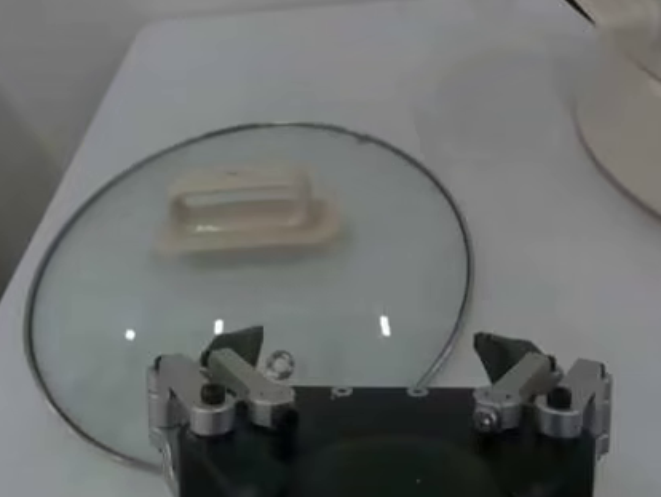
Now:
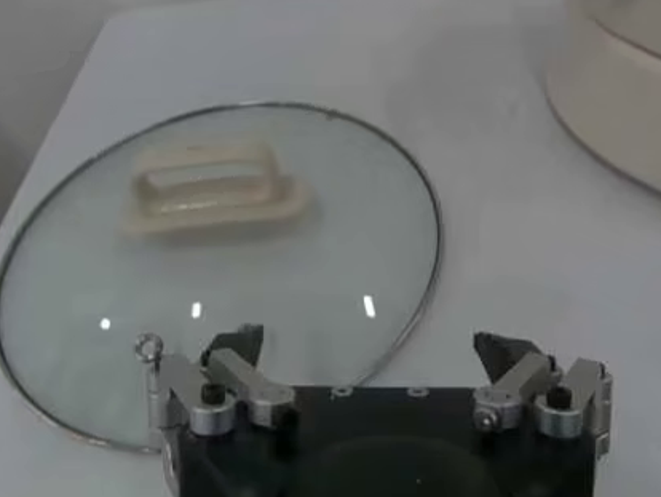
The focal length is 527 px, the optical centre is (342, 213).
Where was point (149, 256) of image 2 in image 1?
[180, 274]
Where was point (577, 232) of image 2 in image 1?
[606, 270]
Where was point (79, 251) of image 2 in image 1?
[111, 266]
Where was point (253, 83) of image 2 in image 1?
[284, 103]
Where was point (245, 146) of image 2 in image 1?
[281, 171]
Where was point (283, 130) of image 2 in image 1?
[314, 152]
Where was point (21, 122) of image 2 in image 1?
[51, 127]
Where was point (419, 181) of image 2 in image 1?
[448, 210]
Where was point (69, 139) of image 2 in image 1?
[102, 151]
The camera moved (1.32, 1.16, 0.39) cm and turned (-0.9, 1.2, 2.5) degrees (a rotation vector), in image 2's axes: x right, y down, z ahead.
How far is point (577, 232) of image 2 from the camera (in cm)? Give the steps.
In image 1: (606, 270)
Lens distortion: small
Corrected for the turn = (606, 270) rotated by (0.9, -1.2, -2.5) degrees = (594, 250)
Parallax in y = 250 − 232 = 18 px
Pixels from centre = 250 − 213 = 37 px
Depth = (focal length × move down − pixels from centre × move ahead) / parallax = (527 × 1.16 − 37 × 0.39) / 18 = (611.32 − 14.43) / 18 = 596.89 / 18 = 33.2 cm
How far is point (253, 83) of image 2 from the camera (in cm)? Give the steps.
In image 1: (284, 103)
Lens distortion: small
Corrected for the turn = (284, 103) rotated by (0.9, -1.2, -2.5) degrees = (268, 97)
Parallax in x = 268 − 253 = 15 px
Pixels from centre = 268 − 342 = -74 px
Depth = (focal length × move right − pixels from centre × move ahead) / parallax = (527 × 1.32 − (-74) × 0.39) / 15 = (695.64 − (-28.86)) / 15 = 724.5 / 15 = 48.3 cm
